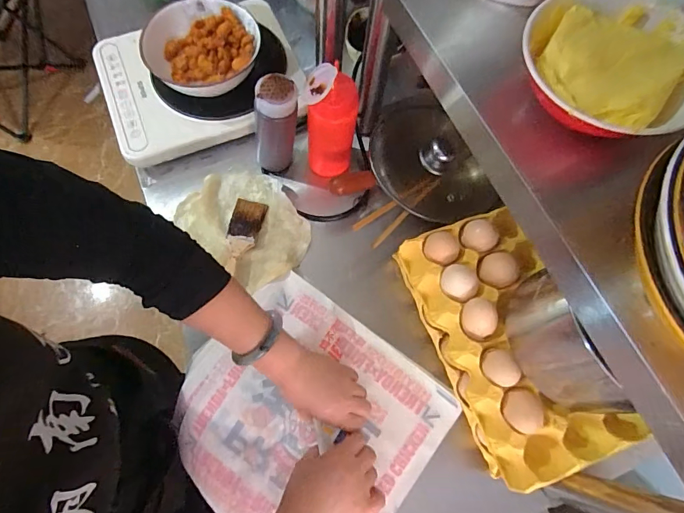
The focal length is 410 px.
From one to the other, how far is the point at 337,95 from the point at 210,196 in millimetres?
237

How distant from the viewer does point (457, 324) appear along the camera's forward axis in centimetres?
49.8

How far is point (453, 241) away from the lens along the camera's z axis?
1.686 feet

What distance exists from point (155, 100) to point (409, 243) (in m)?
0.451

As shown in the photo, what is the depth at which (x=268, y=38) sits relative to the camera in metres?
0.684

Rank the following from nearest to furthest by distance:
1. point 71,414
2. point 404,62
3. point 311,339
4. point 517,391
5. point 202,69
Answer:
point 71,414, point 517,391, point 311,339, point 202,69, point 404,62

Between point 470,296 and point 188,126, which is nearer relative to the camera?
point 470,296

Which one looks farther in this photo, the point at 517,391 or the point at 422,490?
the point at 422,490

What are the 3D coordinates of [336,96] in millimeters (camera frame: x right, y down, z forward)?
(-9, -190, 484)

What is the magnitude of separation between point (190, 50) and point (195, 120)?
11.3 centimetres

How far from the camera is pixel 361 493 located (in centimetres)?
43.2

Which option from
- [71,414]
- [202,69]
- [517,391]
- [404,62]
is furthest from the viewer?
[404,62]

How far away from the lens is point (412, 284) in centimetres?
53.2

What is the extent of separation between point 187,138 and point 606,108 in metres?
0.511

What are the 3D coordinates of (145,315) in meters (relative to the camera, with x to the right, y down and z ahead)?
(-0.589, 0.176, 1.182)

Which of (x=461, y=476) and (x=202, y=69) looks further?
(x=202, y=69)

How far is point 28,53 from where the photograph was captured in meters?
1.472

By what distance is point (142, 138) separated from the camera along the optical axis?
0.586 m

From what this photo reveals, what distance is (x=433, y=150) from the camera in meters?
0.547

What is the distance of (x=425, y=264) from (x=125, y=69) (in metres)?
0.560

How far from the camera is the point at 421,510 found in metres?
0.523

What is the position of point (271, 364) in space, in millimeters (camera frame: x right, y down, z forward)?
(-77, 114, 436)

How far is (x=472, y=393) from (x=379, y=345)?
0.399 ft
